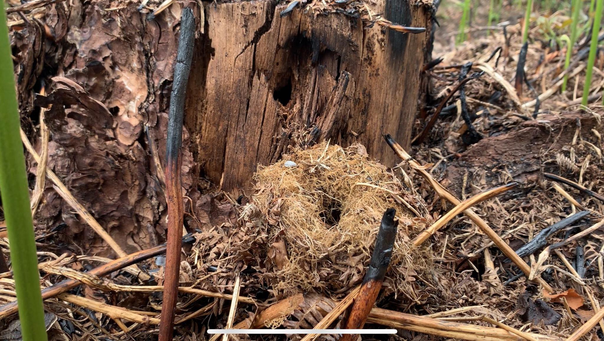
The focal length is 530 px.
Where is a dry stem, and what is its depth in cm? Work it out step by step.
Location: (466, 212)
Edge pixels: (384, 136), (553, 291)
Size in the image = √((553 - 384)² + (291 - 136)²) = 229 px
True size ≈ 14.1 cm
Depth = focal length × true size / size in the image = 530 × 14.1 / 229 = 32.6 cm
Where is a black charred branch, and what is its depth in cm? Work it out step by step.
Location: (546, 233)
Edge pixels: (504, 262), (588, 210)
Size in the image = √((588 - 504)² + (262 - 210)²) = 99 px
True size ≈ 6.5 cm
Depth = focal length × true size / size in the image = 530 × 6.5 / 99 = 34.8 cm
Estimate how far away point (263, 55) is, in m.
0.34
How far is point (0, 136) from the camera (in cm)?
18.3
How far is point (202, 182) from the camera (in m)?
0.35
